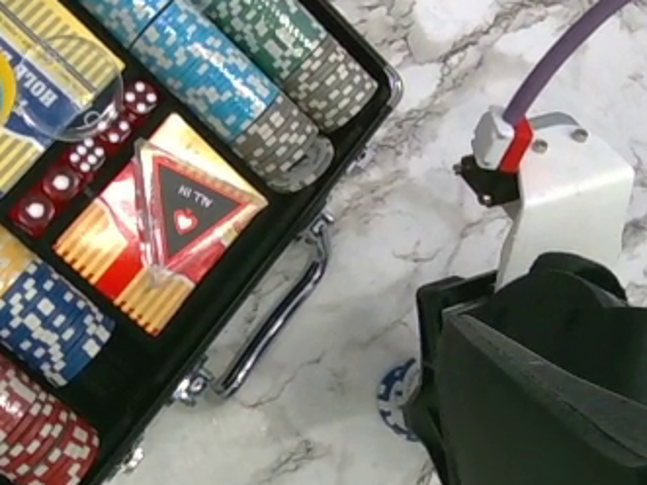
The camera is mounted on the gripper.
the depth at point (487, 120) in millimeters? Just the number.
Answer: 296
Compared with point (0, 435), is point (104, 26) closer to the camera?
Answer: No.
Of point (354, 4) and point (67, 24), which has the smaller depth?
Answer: point (67, 24)
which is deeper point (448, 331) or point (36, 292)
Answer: point (36, 292)
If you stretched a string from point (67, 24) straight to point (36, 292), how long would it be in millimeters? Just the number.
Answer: 130
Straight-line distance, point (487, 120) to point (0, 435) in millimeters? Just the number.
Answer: 235
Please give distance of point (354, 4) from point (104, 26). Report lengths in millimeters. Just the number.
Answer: 162
